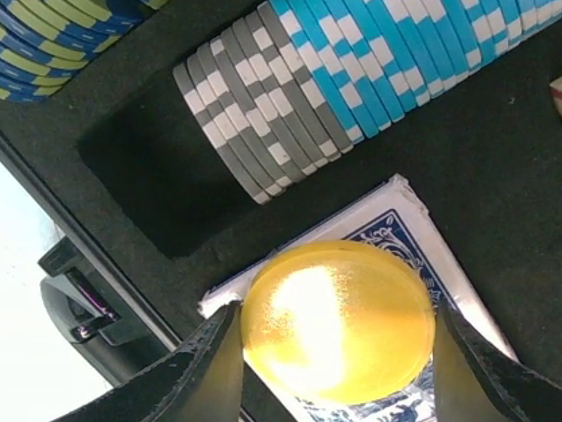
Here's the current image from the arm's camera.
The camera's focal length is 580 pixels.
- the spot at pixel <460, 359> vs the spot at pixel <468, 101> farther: The spot at pixel <468, 101>
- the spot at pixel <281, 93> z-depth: 12.7 cm
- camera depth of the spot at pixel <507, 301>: 15.5 cm
